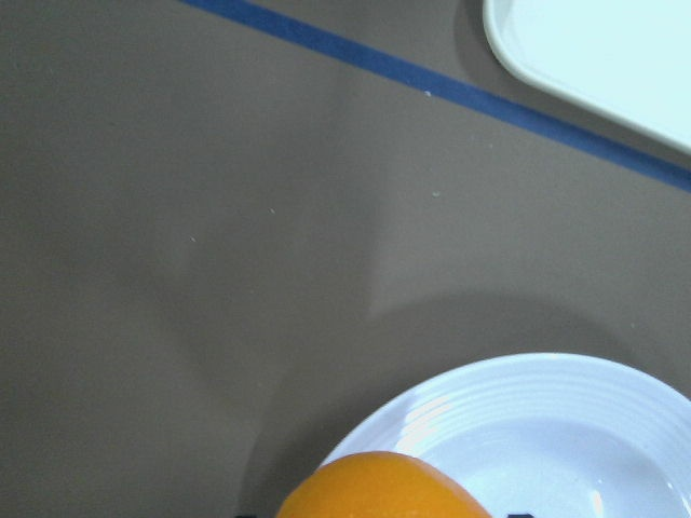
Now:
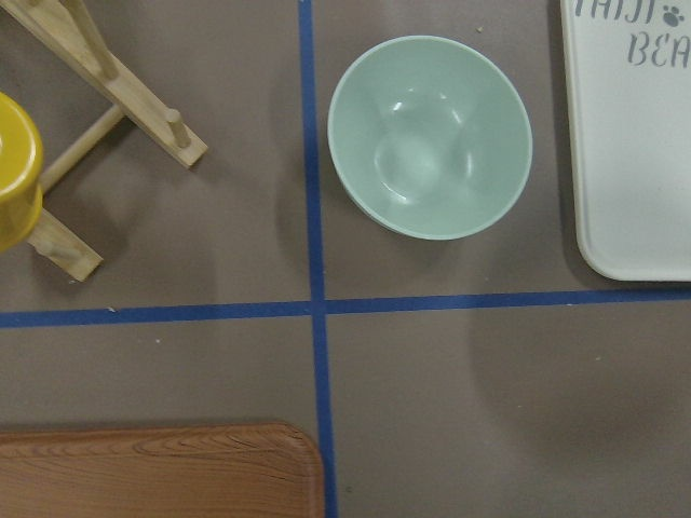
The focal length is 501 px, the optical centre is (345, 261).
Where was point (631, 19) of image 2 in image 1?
out of view
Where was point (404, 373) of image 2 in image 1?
[97, 79]
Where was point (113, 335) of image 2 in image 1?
out of view
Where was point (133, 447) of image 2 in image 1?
out of view
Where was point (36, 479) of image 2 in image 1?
out of view
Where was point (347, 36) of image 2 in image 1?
out of view
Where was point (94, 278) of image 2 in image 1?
out of view
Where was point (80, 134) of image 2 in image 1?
out of view
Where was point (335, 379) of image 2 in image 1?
out of view
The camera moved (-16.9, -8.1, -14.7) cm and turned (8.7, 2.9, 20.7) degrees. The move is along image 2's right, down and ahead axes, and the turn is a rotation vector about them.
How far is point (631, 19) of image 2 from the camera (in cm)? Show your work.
In image 1: out of view, so can't triangulate
Depth ~ 40.8 cm
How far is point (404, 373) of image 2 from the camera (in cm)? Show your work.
In image 1: (97, 79)
Lens distortion: small
Corrected for the turn = (97, 79) rotated by (-8.7, -2.9, -20.7) degrees = (37, 258)
Disparity in x = 37 - 404 = -367 px
Pixels from centre = 37 - 345 = -308 px
Depth = (focal length * move right - pixels from centre * move ahead) / disparity = (501 * (-16.9) - (-308) * (-14.7)) / (-367) = (-8466.9 - 4527.6) / (-367) = -12994.5 / (-367) = 35.4 cm
